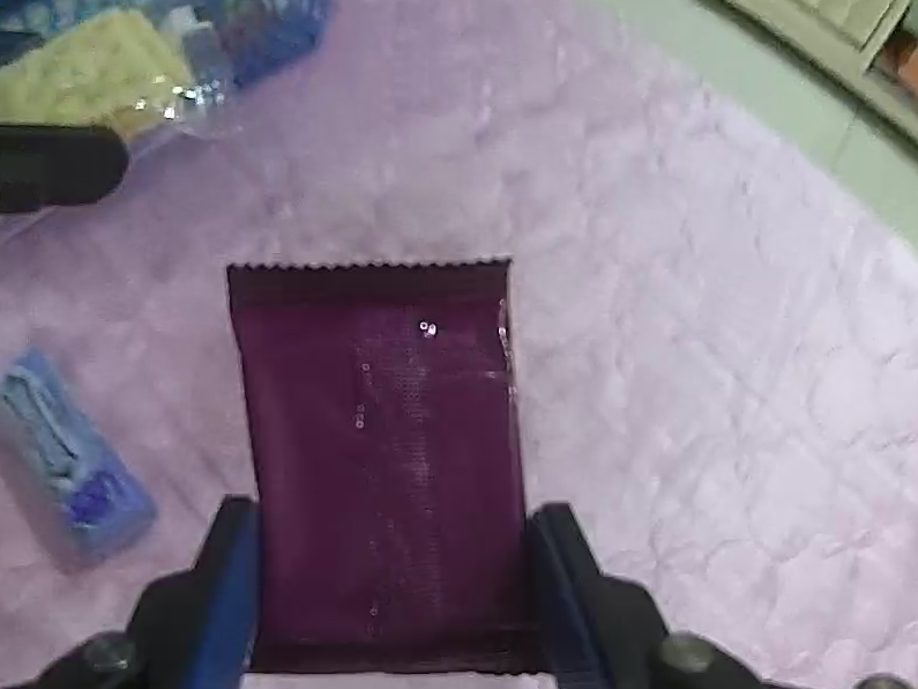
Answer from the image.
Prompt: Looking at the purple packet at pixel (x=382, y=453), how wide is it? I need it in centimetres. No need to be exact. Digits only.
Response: 4

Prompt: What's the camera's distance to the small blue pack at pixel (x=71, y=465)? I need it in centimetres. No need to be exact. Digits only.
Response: 22

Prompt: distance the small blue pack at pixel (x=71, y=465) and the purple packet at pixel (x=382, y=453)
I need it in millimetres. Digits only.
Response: 148

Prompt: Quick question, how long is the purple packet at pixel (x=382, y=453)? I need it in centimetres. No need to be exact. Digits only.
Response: 7

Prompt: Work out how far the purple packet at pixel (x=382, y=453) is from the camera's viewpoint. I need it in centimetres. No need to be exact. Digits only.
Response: 11

